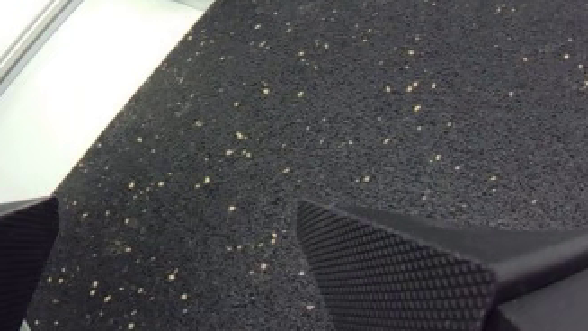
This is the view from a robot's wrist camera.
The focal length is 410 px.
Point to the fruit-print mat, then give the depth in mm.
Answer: No fruit-print mat in view, so I can't say.
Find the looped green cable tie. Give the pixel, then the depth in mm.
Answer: This image doesn't seem to have a looped green cable tie in it.
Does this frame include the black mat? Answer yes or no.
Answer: Yes
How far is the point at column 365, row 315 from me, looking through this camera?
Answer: 94 mm
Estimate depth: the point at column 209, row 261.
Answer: 321 mm
